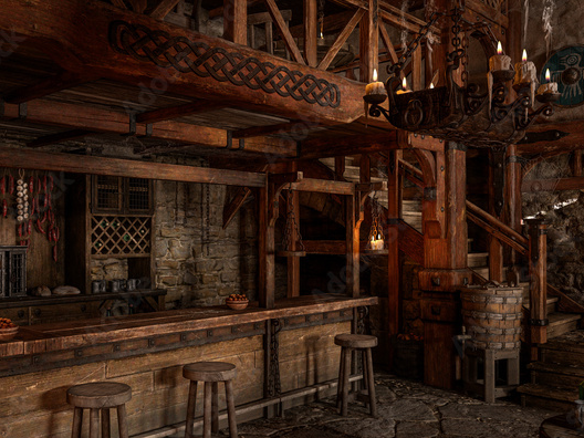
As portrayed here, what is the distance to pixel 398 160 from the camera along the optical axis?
7.37 meters

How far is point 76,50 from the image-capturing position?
3323 millimetres

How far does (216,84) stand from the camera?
13.5 feet

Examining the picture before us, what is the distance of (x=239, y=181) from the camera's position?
5.74 metres

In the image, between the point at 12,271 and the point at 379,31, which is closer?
the point at 379,31

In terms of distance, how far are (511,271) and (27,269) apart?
20.7 feet

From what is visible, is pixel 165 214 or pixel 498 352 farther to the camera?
pixel 165 214

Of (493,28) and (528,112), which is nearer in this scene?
(528,112)

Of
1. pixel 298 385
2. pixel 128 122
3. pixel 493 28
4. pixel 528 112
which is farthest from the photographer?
pixel 493 28

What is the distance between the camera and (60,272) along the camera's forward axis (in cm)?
800

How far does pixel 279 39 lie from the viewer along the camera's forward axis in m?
8.97

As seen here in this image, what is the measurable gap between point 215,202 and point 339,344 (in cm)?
408

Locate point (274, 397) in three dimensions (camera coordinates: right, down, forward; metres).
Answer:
(-0.19, 1.86, 6.02)

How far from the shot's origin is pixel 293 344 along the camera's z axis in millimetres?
6409

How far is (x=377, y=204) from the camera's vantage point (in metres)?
8.04

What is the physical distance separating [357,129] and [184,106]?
265 centimetres

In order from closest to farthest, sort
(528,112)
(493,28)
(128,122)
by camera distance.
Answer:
(528,112)
(128,122)
(493,28)

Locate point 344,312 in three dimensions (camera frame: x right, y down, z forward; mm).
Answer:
(622, 1130, 7077)

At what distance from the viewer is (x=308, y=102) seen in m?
4.94

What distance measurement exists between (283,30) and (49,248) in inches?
195

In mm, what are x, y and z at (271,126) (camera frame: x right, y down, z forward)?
(-230, -990, 6227)

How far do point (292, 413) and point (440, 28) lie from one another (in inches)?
178

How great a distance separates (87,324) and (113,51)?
2.47 meters
